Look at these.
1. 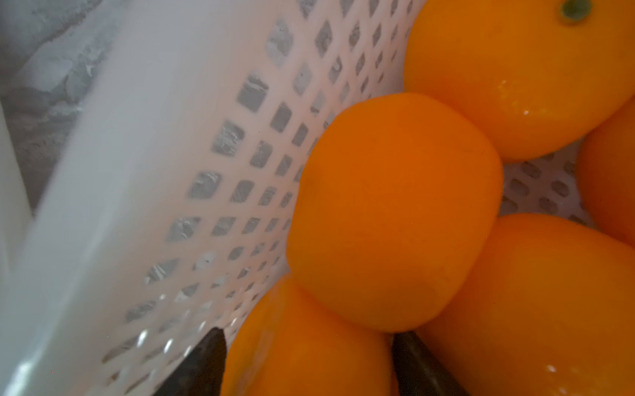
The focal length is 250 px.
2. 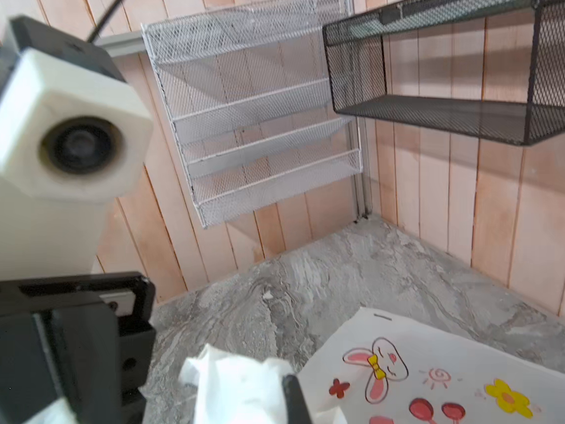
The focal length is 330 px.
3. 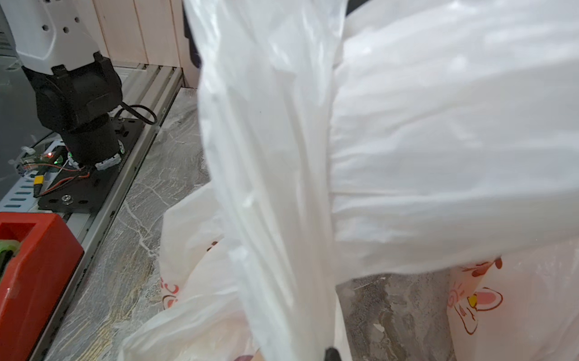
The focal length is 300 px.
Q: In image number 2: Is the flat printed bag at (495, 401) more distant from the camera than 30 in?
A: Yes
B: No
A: B: No
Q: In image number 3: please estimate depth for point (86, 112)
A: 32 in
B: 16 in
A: B: 16 in
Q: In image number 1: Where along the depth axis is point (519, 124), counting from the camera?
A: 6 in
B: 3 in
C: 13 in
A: B: 3 in
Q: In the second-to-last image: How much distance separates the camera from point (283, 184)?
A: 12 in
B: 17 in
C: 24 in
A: C: 24 in
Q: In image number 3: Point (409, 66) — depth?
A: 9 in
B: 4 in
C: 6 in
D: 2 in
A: D: 2 in
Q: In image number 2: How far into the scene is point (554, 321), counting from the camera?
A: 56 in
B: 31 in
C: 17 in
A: C: 17 in
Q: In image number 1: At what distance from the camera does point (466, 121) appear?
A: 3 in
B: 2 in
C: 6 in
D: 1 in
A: A: 3 in
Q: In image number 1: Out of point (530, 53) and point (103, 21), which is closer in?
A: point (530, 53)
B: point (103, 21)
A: A: point (530, 53)
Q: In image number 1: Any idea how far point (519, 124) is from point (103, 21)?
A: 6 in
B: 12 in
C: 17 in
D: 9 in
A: D: 9 in
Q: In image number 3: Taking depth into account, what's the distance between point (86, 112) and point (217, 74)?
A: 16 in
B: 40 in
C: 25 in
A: A: 16 in
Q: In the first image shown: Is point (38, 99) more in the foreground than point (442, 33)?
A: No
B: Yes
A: A: No
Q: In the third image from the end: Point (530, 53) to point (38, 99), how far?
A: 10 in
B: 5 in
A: A: 10 in
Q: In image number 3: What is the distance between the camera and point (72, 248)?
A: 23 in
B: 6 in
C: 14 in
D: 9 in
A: C: 14 in
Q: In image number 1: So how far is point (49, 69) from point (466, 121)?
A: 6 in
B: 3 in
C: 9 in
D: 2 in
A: C: 9 in
